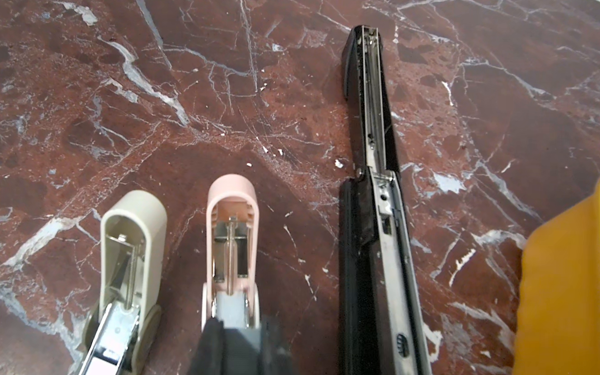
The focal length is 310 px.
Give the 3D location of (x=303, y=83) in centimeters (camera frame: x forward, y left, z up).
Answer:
(26.2, -0.1, 8.4)

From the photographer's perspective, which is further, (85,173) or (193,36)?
(193,36)

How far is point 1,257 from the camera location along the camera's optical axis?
0.147m

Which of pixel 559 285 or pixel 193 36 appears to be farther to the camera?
pixel 193 36

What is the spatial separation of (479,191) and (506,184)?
0.024 metres

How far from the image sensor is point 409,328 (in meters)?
0.161

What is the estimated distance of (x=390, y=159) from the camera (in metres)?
0.208

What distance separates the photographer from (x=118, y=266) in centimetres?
12.6

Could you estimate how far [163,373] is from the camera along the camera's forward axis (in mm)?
149

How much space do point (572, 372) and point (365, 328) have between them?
0.076 metres

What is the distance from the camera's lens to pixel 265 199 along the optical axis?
8.03 inches

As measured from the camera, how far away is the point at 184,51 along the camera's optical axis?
25.0 centimetres

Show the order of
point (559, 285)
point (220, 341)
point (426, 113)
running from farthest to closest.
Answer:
1. point (426, 113)
2. point (559, 285)
3. point (220, 341)

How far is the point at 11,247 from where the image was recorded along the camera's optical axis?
0.495ft

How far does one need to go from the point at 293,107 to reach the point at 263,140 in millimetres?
41

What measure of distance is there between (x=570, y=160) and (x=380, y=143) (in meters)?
0.167

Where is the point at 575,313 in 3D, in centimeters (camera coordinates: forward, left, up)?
(16.3, -11.3, -4.8)

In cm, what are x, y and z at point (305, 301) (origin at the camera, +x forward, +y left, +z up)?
(18.2, -0.1, -5.9)

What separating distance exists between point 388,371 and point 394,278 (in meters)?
0.038

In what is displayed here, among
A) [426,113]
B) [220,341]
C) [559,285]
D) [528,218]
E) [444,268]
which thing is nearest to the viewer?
[220,341]

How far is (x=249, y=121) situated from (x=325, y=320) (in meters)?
0.135

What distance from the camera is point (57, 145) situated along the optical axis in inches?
7.21

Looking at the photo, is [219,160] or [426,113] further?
[426,113]
